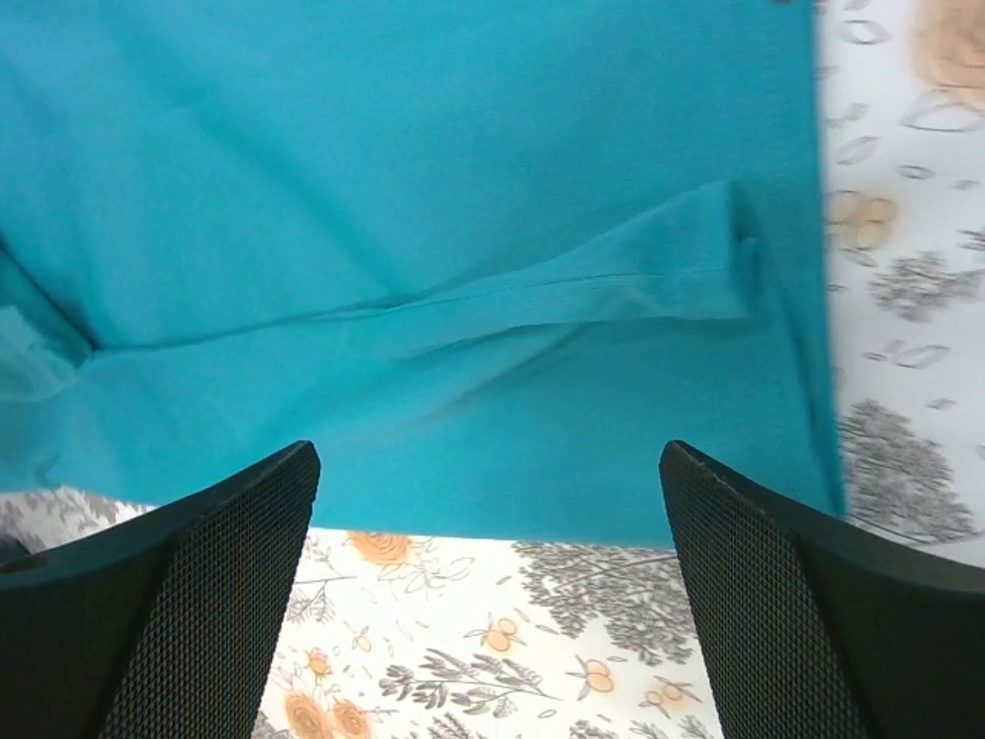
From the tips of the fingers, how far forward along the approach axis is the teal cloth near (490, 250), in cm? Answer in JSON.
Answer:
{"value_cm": 9.1}
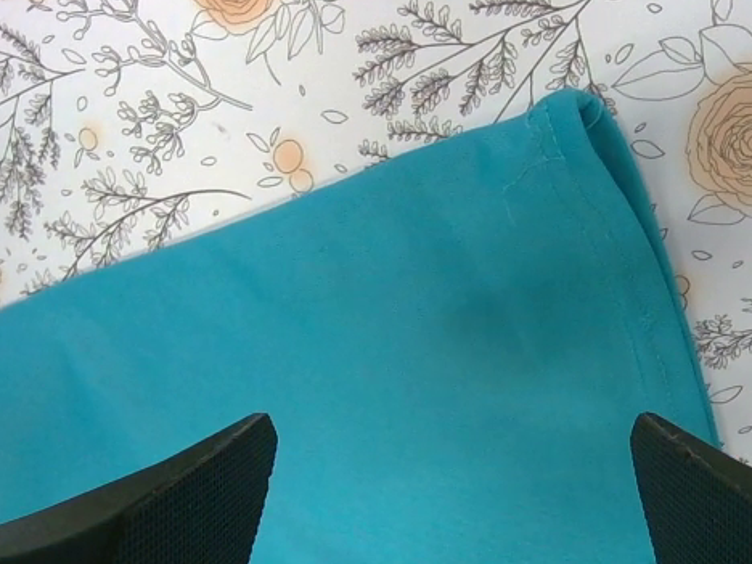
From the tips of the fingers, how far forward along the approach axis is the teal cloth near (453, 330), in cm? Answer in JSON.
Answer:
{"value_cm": 7.1}
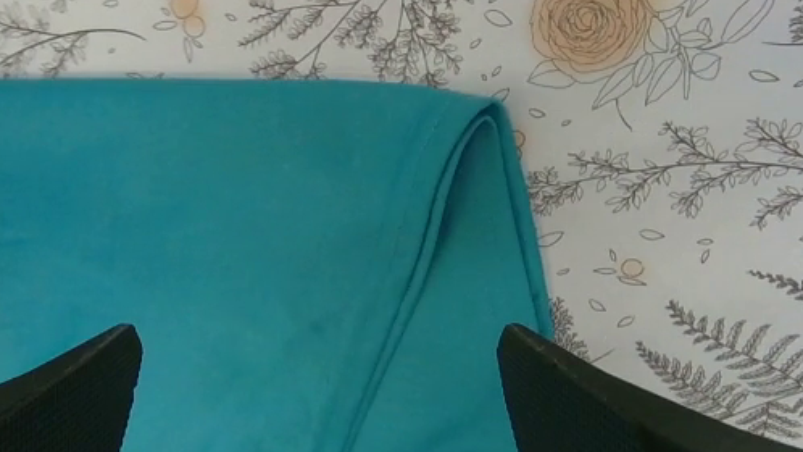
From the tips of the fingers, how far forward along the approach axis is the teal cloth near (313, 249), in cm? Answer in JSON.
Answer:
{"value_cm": 9.5}
